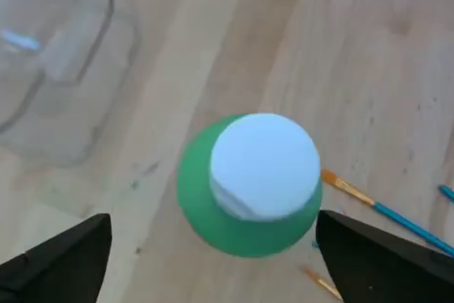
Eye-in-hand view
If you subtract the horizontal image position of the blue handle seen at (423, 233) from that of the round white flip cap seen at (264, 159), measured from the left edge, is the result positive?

no

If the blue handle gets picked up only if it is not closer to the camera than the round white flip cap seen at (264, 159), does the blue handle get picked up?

yes

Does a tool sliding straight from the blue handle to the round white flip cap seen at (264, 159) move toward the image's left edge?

yes

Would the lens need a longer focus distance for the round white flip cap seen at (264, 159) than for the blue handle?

no

